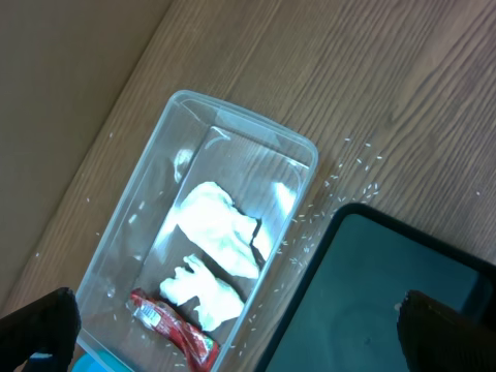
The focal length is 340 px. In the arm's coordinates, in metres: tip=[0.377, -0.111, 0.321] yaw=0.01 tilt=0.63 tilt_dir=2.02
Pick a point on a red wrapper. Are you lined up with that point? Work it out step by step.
Red wrapper: at (155, 314)
Spot straight below the gripper: (316, 248)
Gap right in the picture ≈ -0.207 m
Gap up in the picture ≈ -0.091 m
Picture right, in the arm's axes = (cos(yaw), sin(yaw)) = (cos(0.01), sin(0.01)) = (1.000, 0.010)
Picture up, in the arm's axes = (-sin(yaw), cos(yaw)) = (-0.010, 1.000)
Move = gap right × picture right + gap up × picture up = -0.207 × (1.000, 0.010) + (-0.091) × (-0.010, 1.000) = (-0.206, -0.093) m
Goal = tip + move = (0.377, -0.111) + (-0.206, -0.093) = (0.171, -0.204) m
Length of the move = √((-0.206)² + (-0.093)²) = 0.226 m
Lined up (within 0.02 m)? 0.226 ≥ 0.02, so no
